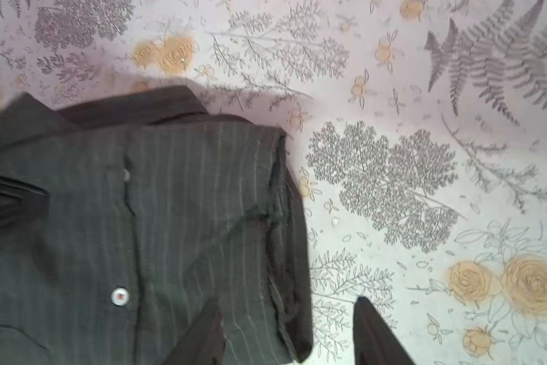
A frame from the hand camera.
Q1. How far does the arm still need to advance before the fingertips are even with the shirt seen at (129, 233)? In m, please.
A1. 0.114m.

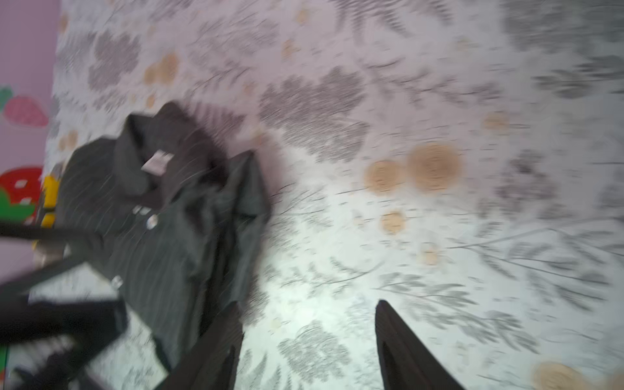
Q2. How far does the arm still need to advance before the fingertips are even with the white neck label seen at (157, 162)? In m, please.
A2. 0.165m.

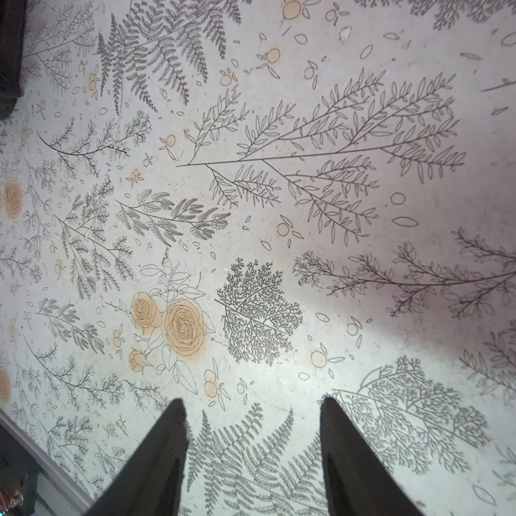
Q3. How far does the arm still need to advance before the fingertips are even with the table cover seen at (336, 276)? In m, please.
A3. 0.074m.

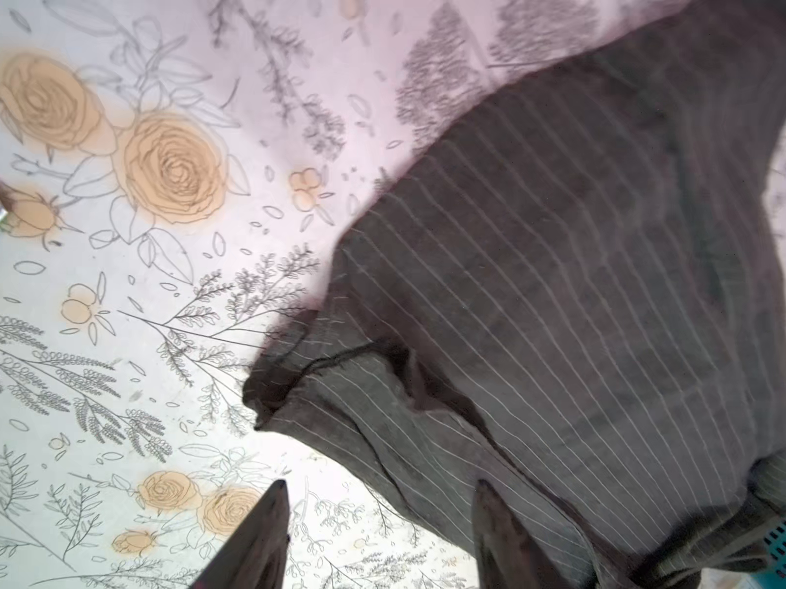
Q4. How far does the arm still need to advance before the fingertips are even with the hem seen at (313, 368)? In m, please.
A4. 0.070m.

